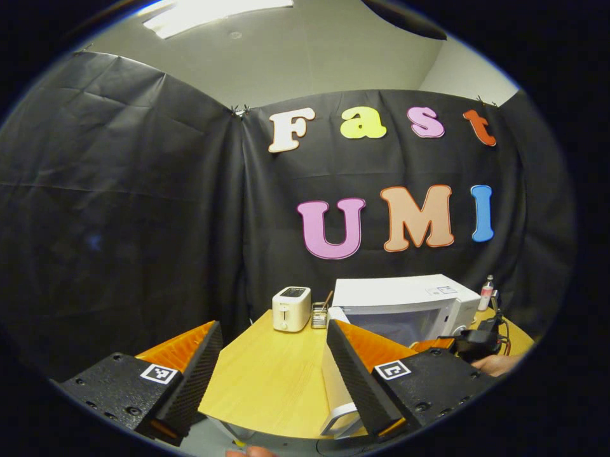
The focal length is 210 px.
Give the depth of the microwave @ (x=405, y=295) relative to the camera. The estimated depth of the microwave @ (x=405, y=295) from the camera is 458 millimetres.
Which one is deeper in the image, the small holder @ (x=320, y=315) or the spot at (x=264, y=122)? Checking the spot at (x=264, y=122) against the small holder @ (x=320, y=315), the farther from the camera turns out to be the spot at (x=264, y=122).
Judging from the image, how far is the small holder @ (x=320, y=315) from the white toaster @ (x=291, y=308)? Between the small holder @ (x=320, y=315) and the white toaster @ (x=291, y=308), the distance is 138 millimetres.
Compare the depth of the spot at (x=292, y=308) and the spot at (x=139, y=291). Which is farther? Of the spot at (x=292, y=308) and the spot at (x=139, y=291), the one farther from the camera is the spot at (x=292, y=308).
